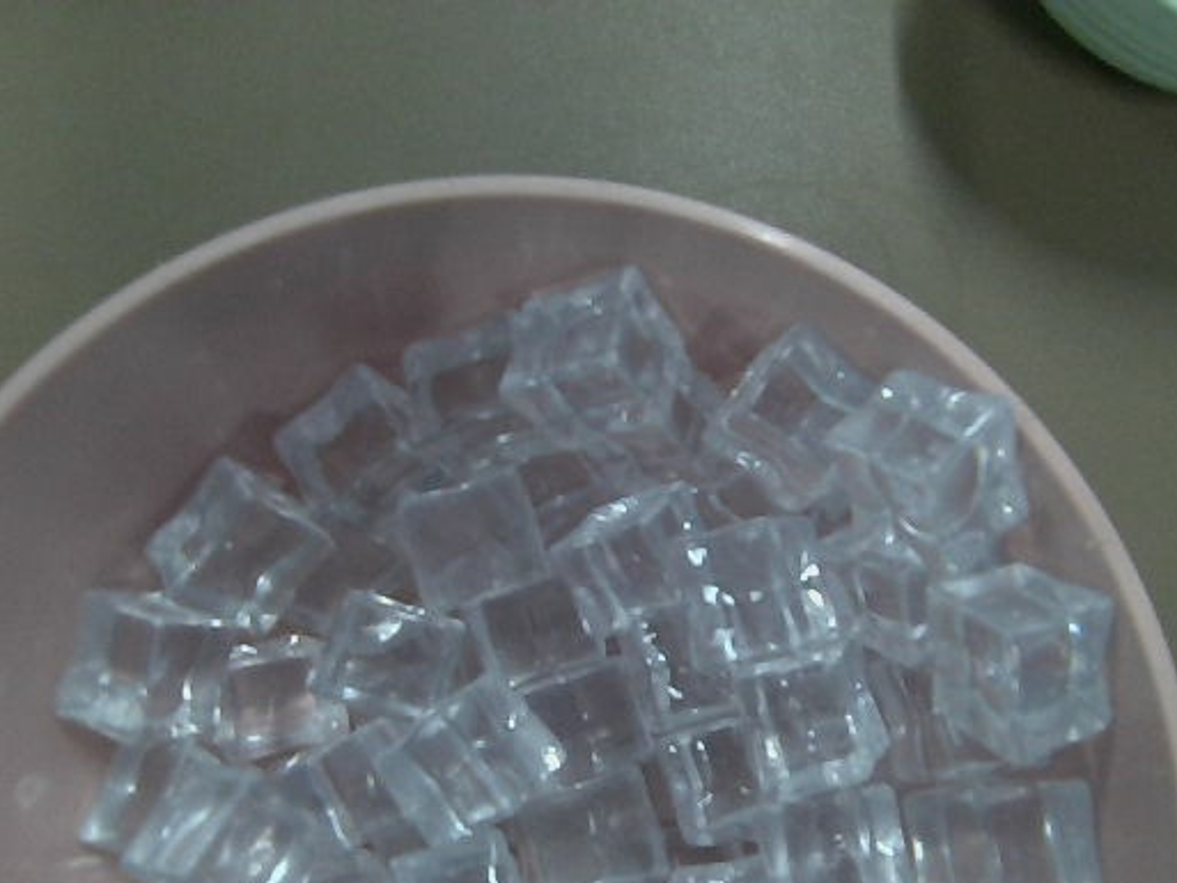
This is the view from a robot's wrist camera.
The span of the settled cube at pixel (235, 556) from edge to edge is 2.5 centimeters.
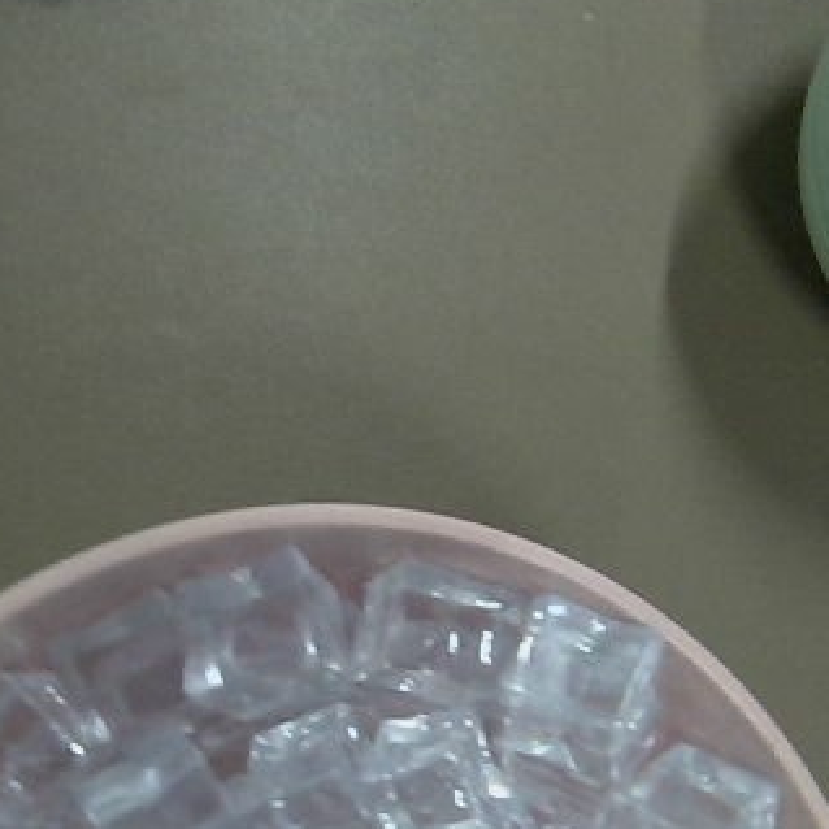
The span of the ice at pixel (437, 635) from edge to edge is 2.7 centimeters.
